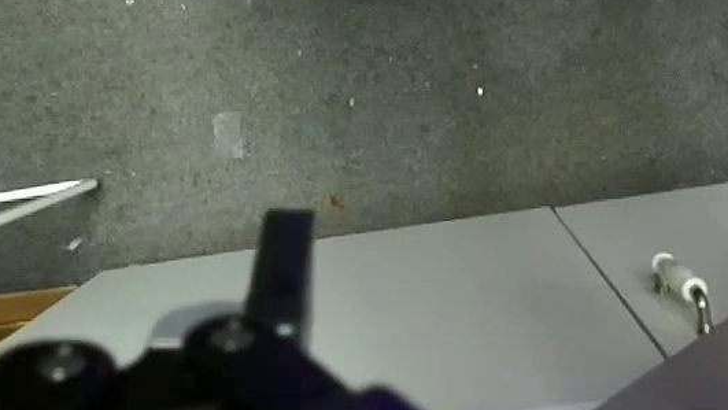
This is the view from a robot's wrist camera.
### Estimate depth: the surface at 108,210.
1.55m.

### How far back from the lens is the surface at 154,96?
1.52m.

### the surface at 668,47 further than 0.68m from cam
Yes.

